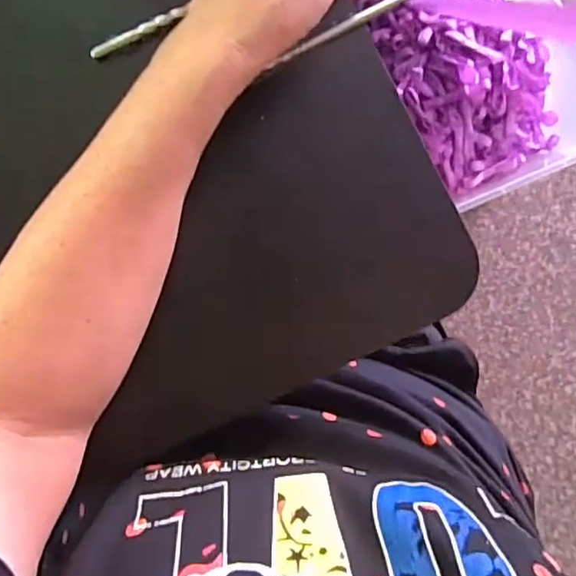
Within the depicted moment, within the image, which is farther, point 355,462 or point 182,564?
point 355,462

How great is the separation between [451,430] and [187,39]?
30.5 cm

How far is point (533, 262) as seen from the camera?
1104 millimetres

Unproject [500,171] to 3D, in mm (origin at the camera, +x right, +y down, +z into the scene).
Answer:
(263, -150, 723)

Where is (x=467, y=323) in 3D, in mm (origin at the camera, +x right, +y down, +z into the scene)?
(328, 58, 1100)

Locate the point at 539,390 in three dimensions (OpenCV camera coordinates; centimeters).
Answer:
(46.0, 18.1, 112.3)

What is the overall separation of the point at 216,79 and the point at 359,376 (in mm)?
226

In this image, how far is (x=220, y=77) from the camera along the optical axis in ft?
0.838

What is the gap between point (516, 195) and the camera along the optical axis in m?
1.094

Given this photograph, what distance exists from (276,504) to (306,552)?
2.4 centimetres

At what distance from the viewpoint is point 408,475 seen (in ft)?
0.934

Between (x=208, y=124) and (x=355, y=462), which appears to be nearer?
(x=208, y=124)

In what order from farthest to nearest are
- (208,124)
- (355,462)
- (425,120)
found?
(425,120), (355,462), (208,124)

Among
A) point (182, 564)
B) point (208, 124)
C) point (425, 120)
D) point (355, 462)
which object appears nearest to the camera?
point (182, 564)

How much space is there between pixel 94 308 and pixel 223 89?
0.391 ft

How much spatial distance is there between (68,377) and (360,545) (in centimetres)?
14.7

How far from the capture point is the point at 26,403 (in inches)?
10.05

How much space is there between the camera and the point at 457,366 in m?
0.458

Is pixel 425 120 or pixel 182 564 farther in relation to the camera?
pixel 425 120

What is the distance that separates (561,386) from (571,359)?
2.14 inches

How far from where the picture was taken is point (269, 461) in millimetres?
289

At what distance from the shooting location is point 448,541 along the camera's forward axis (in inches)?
9.42

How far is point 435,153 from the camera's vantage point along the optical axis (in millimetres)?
686
